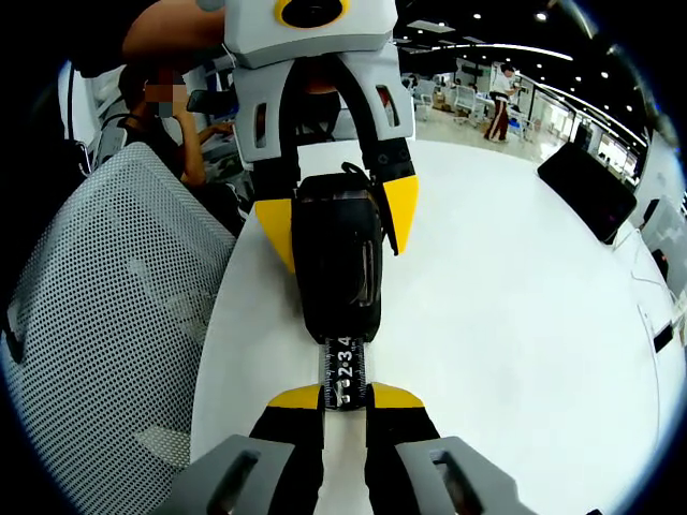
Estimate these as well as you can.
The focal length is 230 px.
Prompt: Is the tape measure at pixel [337, 268] further away from the camera than pixel [484, 158]?
Response: no

Prompt: depth of pixel [367, 256]
No need to be exact.
Response: Along the camera's viewing axis, pixel [367, 256] is 0.10 metres out.

Prompt: Please identify which of pixel [224, 249] and pixel [208, 427] is nearest the camera.
Response: In this photo, of pixel [224, 249] and pixel [208, 427], the one closer to the camera is pixel [208, 427].

Prompt: Hey, which is nearer the camera, pixel [240, 298] or pixel [363, 457]?
Response: Comparing pixel [240, 298] and pixel [363, 457], the smaller distance from the camera belongs to pixel [363, 457].

Prompt: Camera-to-pixel [417, 315] range? No need to be exact.
Response: The camera sees pixel [417, 315] at a depth of 0.15 metres.

Prompt: Could you work out the distance between the tape measure at pixel [337, 268] and pixel [208, 427]? No need to be exact.
Response: The distance separating the tape measure at pixel [337, 268] and pixel [208, 427] is roughly 0.13 metres.

Prompt: How far does pixel [417, 315] sit from pixel [240, 298]? No need to be exact.
Response: distance from pixel [240, 298] to pixel [417, 315] is roughly 0.13 metres

